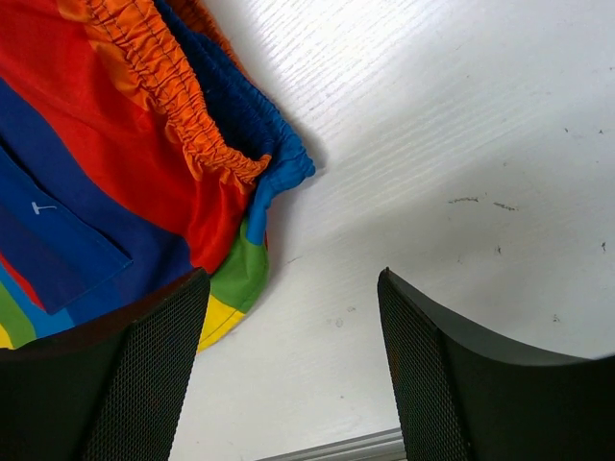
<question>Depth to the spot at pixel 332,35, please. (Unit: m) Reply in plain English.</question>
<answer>From where the picture was taken, the spot at pixel 332,35 is about 0.197 meters away.</answer>
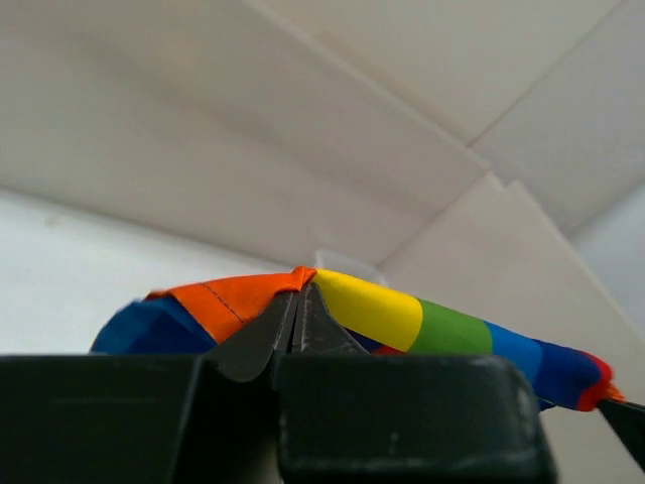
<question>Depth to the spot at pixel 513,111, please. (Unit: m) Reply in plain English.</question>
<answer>From where the picture was taken, the spot at pixel 513,111 is about 0.981 meters away.</answer>
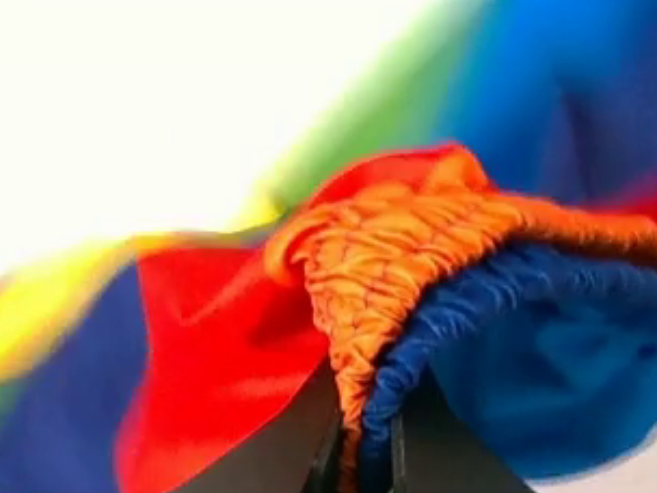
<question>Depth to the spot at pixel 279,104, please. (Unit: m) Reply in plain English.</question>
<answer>From where the picture was taken, the spot at pixel 279,104 is about 0.549 meters away.</answer>
